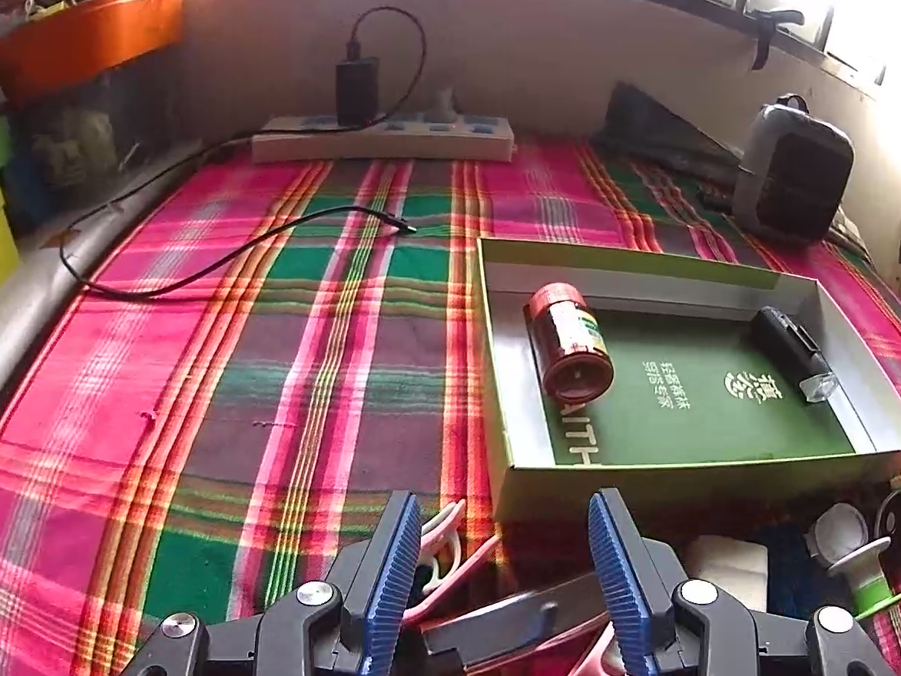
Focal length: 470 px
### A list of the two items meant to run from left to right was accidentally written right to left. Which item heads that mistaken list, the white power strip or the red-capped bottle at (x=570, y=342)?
the red-capped bottle

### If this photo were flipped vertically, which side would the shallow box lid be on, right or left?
right

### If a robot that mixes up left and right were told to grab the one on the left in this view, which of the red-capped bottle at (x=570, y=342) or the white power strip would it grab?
the red-capped bottle

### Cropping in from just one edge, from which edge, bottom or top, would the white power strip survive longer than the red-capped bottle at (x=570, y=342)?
bottom

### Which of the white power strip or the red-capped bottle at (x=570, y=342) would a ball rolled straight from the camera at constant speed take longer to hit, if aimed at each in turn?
the white power strip

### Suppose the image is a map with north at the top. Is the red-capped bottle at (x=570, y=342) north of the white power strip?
no

